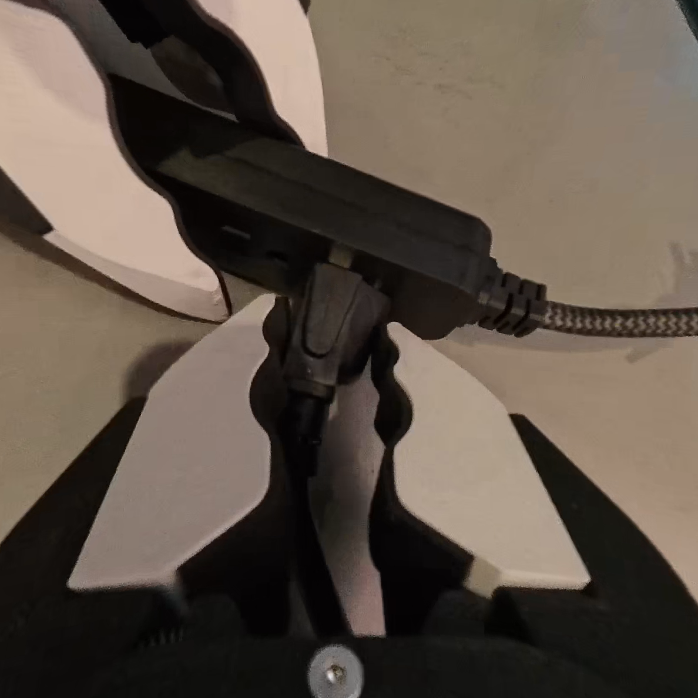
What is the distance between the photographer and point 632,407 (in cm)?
19.8

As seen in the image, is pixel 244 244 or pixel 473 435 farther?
pixel 244 244

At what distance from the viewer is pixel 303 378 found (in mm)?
119

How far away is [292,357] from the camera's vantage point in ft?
0.394

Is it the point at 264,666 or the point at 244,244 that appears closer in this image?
the point at 264,666

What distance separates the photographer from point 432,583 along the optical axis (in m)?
0.072

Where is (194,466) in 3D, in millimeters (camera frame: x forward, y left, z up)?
(81, 26, -20)

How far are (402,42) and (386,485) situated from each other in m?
0.218

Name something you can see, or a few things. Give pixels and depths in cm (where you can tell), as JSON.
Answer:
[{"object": "table", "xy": [511, 88], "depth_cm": 23.6}, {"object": "cord", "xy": [694, 316]}, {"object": "strip", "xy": [328, 198], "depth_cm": 12.2}, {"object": "plug", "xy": [328, 319], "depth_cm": 12.1}]

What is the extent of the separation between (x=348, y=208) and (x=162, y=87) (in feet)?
0.331

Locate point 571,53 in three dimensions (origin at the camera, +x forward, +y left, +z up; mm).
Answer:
(263, -124, 163)

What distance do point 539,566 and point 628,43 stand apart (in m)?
0.337

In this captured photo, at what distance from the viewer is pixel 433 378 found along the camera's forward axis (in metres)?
0.103

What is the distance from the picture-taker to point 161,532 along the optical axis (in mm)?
69

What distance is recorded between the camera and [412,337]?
118 mm

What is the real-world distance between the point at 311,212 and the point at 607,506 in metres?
0.090

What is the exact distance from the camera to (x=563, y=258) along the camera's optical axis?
0.694 ft

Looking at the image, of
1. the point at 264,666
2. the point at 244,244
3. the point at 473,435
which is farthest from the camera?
the point at 244,244
